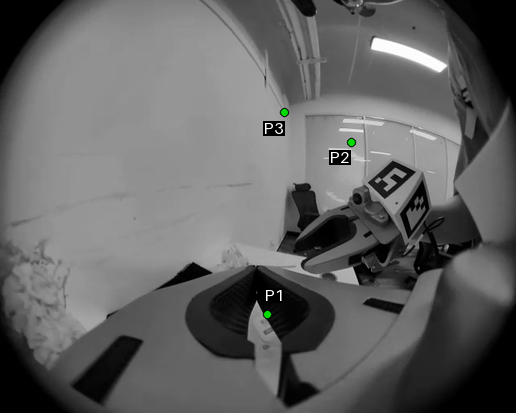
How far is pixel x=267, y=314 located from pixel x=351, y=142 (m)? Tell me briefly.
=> Roughly 2.52 meters.
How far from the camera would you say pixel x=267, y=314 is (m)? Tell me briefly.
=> Close to 0.06 meters.
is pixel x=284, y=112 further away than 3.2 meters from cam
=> no
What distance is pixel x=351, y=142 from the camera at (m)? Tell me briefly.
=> Approximately 1.62 meters.
